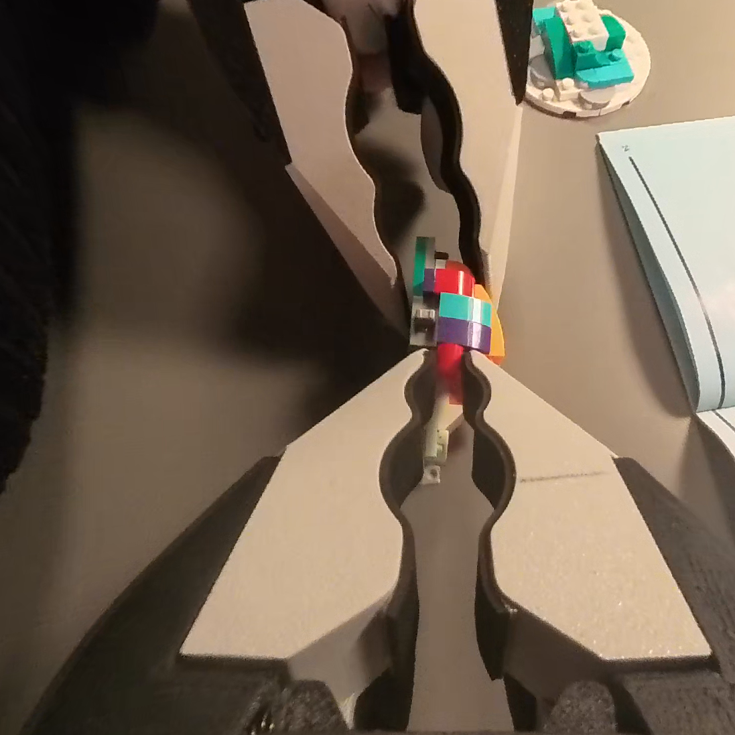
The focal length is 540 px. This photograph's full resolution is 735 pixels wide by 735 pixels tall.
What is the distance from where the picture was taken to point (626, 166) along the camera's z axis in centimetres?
20.9

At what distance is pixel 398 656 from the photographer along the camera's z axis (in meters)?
0.15

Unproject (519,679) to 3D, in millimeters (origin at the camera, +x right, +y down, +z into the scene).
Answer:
(21, 43, 69)

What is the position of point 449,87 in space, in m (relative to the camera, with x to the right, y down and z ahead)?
(0.026, -0.080, 0.161)

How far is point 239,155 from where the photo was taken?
9.37 inches

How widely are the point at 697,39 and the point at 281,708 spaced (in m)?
0.31

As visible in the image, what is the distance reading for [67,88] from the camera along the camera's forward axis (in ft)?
0.86

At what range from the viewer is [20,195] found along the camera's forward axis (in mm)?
192

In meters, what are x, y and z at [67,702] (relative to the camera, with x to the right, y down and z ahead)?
(-0.033, 0.038, 0.064)

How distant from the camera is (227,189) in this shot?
0.759 feet

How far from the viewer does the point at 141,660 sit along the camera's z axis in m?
0.07

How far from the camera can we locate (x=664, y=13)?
0.25m

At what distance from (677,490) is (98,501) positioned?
186 mm

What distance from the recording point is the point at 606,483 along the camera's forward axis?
3.30 inches

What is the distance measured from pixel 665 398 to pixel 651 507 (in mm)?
113
